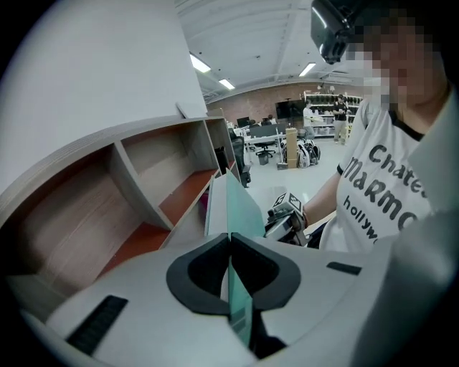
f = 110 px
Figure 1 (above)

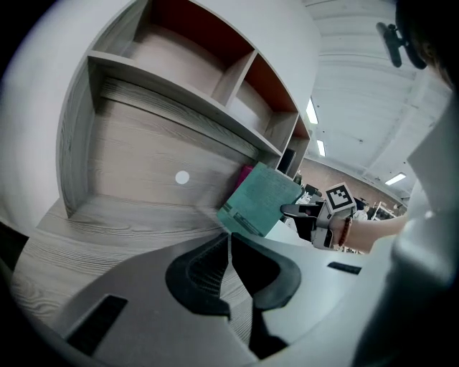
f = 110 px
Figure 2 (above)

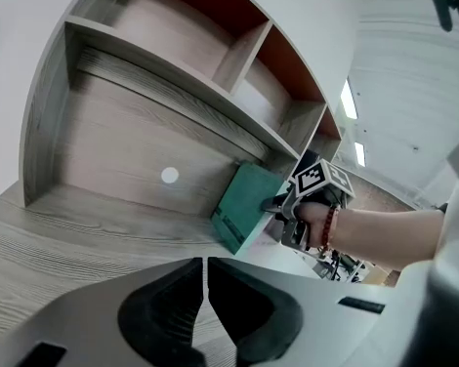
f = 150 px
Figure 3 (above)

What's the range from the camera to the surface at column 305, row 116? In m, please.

0.46 meters

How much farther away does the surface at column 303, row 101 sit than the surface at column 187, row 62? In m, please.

0.19 meters

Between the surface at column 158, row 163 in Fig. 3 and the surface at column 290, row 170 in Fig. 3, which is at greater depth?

The surface at column 290, row 170 in Fig. 3

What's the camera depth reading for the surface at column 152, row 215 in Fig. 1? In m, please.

0.21 meters

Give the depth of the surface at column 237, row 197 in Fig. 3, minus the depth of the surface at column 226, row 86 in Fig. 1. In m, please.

-2.60 meters

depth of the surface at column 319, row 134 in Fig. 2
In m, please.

2.67 meters

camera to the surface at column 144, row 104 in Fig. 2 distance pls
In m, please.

0.20 meters

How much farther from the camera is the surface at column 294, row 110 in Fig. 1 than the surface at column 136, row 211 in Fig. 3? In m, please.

3.25 meters

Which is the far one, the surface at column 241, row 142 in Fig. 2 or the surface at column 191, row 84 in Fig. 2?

The surface at column 241, row 142 in Fig. 2

